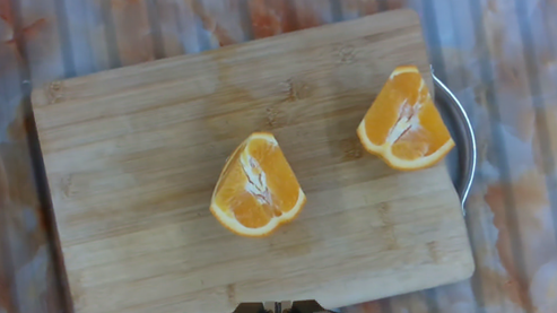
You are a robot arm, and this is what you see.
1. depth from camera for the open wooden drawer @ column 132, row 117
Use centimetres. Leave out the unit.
not in the image
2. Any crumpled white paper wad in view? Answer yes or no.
no
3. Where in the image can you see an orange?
column 258, row 185
